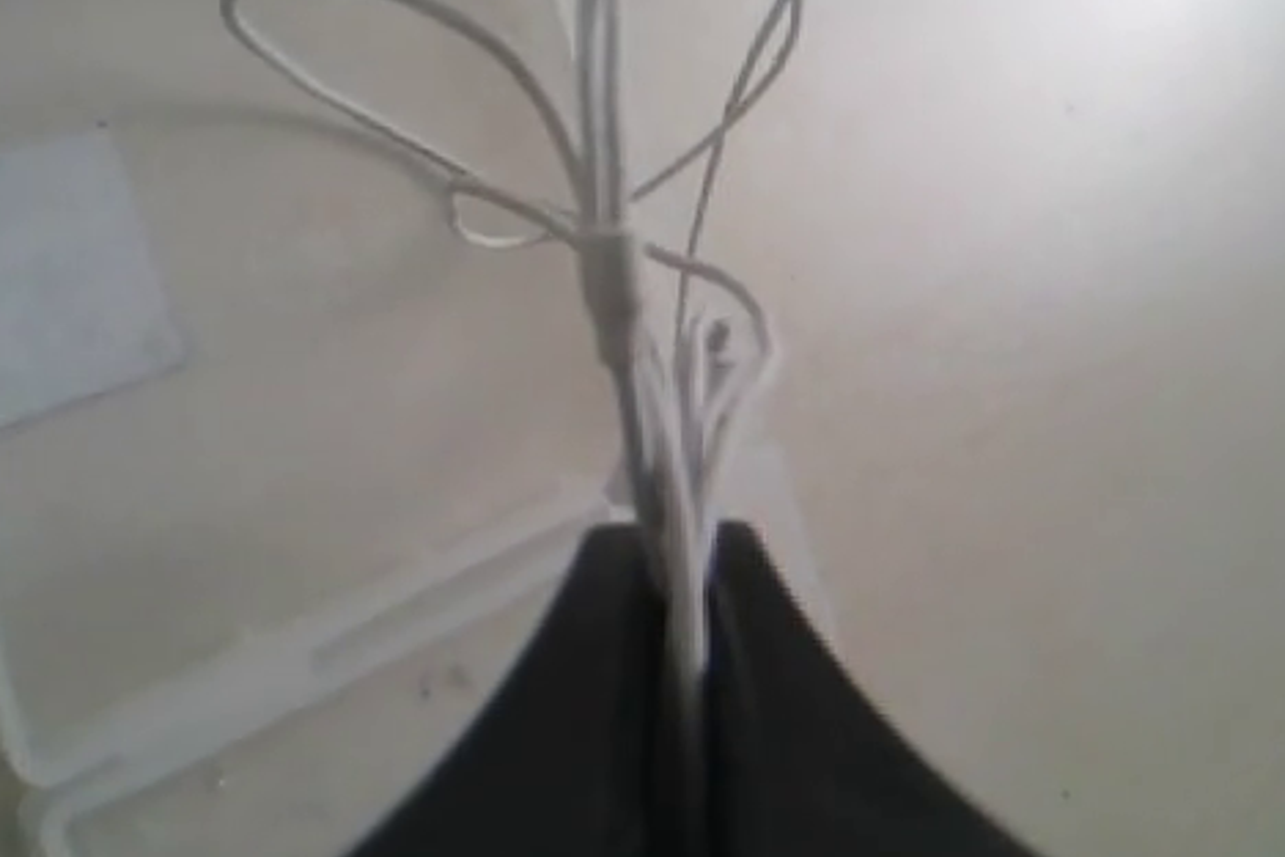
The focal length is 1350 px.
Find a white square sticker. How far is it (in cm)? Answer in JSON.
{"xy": [39, 270], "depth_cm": 16.3}
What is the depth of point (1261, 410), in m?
0.315
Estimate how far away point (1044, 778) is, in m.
0.253
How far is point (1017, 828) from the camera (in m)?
0.247
